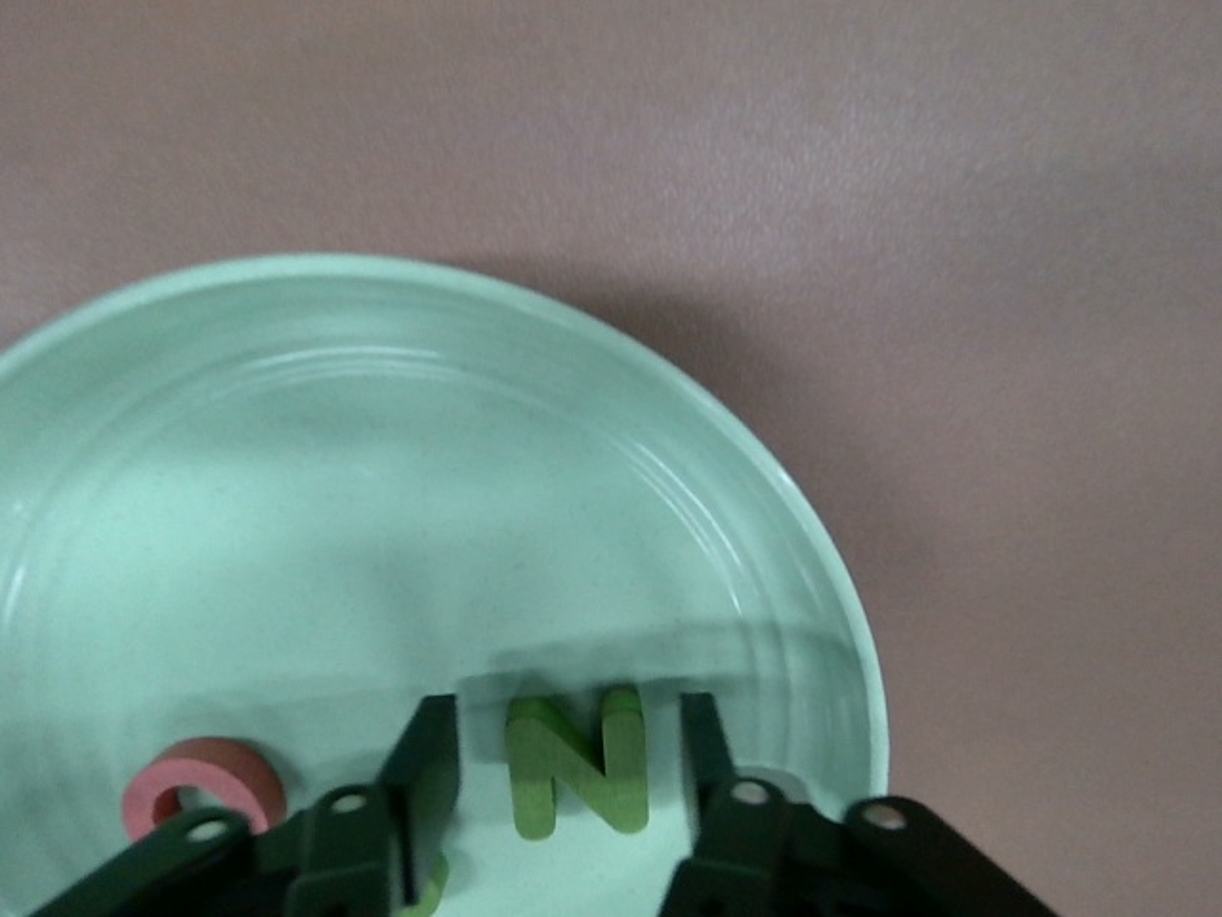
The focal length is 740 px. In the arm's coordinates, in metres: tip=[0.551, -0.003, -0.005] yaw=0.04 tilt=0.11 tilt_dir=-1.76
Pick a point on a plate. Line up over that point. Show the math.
Plate: at (316, 491)
Where the gripper would land: (566, 730)
Gap right in the picture ≈ -0.049 m
Gap up in the picture ≈ 0.056 m
Picture right, in the arm's axes = (cos(yaw), sin(yaw)) = (cos(0.04), sin(0.04)) = (0.999, 0.040)
Picture up, in the arm's axes = (-sin(yaw), cos(yaw)) = (-0.040, 0.999)
Move = gap right × picture right + gap up × picture up = -0.049 × (0.999, 0.040) + 0.056 × (-0.040, 0.999) = (-0.051, 0.054) m
Goal = tip + move = (0.551, -0.003) + (-0.051, 0.054) = (0.500, 0.051) m
Length of the move = √((-0.051)² + 0.054²) = 0.074 m
Lined up already (within 0.02 m)? 0.074 ≥ 0.02, so no
